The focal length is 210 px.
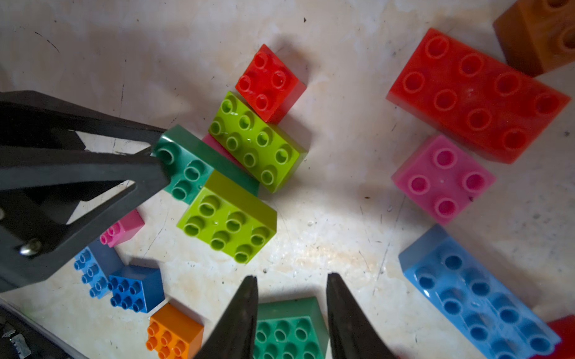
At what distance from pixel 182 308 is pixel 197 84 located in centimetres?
20.0

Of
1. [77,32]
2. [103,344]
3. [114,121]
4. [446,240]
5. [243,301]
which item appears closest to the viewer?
[243,301]

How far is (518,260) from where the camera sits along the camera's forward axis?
115 mm

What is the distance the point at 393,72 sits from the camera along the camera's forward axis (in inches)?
4.79

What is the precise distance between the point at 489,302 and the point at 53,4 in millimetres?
426

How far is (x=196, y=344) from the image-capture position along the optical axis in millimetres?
200

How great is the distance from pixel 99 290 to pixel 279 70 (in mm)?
265

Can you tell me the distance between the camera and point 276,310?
16.0cm

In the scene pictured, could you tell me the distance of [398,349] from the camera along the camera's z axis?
0.145 m

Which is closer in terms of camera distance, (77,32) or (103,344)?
(77,32)

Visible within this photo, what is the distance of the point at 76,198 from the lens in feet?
0.476

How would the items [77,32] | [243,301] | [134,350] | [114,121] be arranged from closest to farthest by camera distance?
[243,301] < [114,121] < [77,32] < [134,350]

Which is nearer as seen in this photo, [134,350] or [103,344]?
[134,350]

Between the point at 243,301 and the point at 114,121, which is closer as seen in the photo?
the point at 243,301

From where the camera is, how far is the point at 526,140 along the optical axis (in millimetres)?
88

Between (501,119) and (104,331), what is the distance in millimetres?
422

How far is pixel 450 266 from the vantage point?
108 millimetres

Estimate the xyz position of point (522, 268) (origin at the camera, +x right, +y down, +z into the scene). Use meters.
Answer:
(0.130, 0.046, 0.115)

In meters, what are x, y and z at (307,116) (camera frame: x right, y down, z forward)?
(0.014, -0.041, 0.143)

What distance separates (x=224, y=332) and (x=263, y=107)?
0.108 meters

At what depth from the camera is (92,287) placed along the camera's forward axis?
0.223m

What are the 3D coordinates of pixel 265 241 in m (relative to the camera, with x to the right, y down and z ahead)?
(-0.012, 0.031, 0.113)

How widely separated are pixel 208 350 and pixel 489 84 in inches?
5.79
